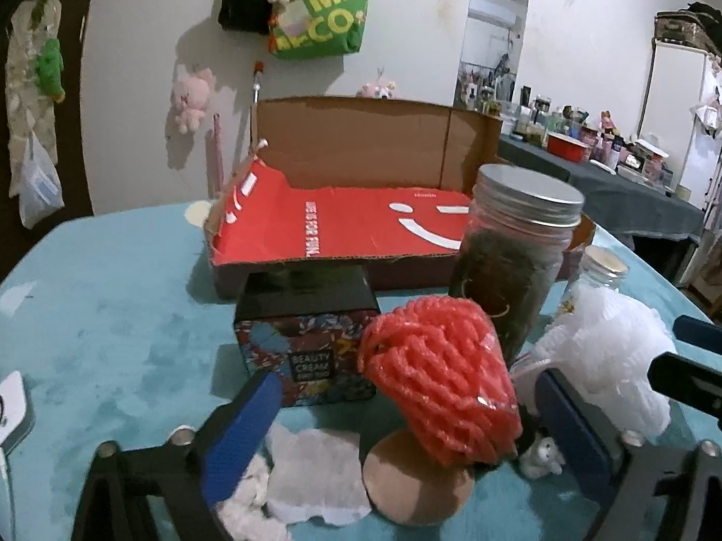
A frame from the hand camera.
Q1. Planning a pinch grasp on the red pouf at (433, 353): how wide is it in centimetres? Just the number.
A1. 4.6

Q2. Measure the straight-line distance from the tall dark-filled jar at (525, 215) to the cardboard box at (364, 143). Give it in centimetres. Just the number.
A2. 34.9

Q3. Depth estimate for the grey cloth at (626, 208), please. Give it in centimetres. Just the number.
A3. 88.4

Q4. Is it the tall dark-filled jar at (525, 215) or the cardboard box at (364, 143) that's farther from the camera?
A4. cardboard box

